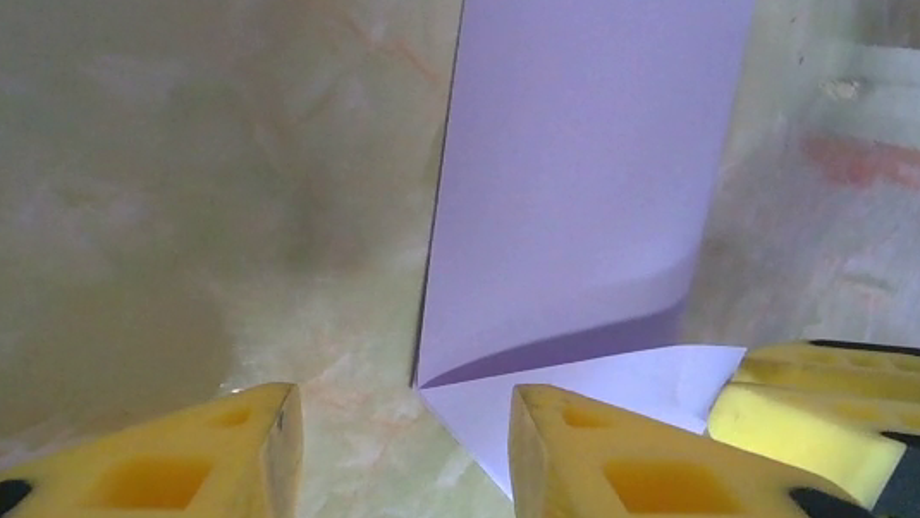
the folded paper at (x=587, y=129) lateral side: right
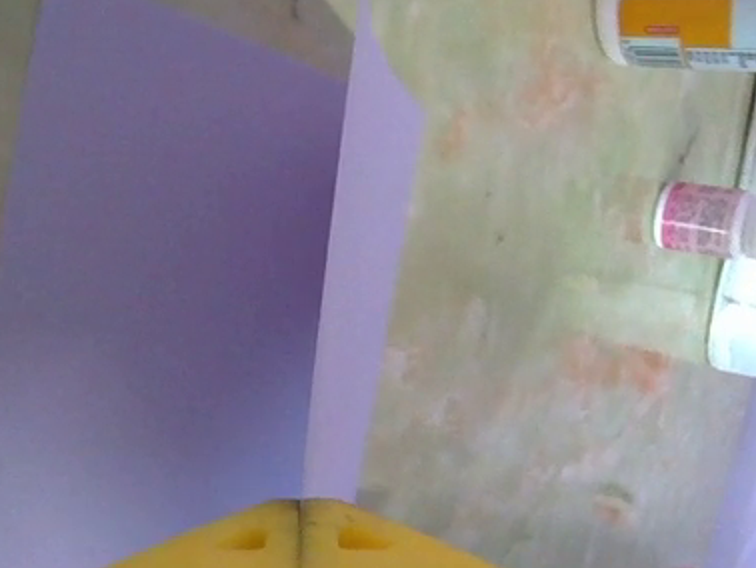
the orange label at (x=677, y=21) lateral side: right
